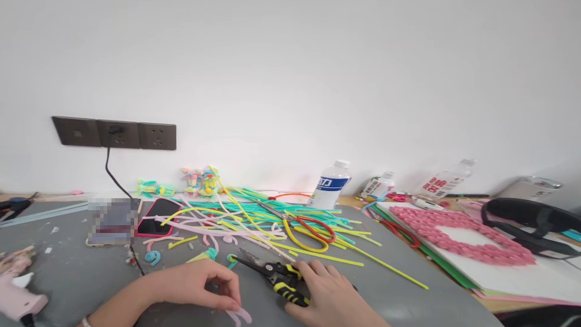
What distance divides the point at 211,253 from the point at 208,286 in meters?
0.061

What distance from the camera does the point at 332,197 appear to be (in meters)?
0.526

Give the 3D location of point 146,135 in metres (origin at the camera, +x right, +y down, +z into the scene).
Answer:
(-0.321, -0.090, 0.354)

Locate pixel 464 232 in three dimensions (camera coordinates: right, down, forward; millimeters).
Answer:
(416, 239, 660)

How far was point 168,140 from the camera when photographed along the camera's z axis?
1.249 feet

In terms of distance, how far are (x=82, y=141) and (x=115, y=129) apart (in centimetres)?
9.8

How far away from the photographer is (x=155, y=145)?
0.373 metres

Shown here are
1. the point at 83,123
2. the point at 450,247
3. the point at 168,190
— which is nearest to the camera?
the point at 83,123

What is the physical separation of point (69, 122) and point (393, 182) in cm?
89.4

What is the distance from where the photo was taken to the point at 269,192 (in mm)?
620

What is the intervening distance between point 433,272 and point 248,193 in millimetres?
427

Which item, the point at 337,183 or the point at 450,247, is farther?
the point at 450,247

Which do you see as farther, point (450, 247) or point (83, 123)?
point (450, 247)

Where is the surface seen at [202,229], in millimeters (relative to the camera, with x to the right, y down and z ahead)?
(-180, 187, 352)

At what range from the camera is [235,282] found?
23.8 cm

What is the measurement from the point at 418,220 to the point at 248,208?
458 millimetres

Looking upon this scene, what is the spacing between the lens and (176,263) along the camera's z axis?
27.3 centimetres

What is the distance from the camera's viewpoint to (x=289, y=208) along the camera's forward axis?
516 mm

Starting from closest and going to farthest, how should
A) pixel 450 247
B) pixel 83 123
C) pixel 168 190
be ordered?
pixel 83 123
pixel 168 190
pixel 450 247

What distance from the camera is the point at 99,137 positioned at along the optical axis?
307 mm

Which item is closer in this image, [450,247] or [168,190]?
[168,190]

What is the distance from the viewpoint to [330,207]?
0.536m

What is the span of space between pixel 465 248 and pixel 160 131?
77.4 cm
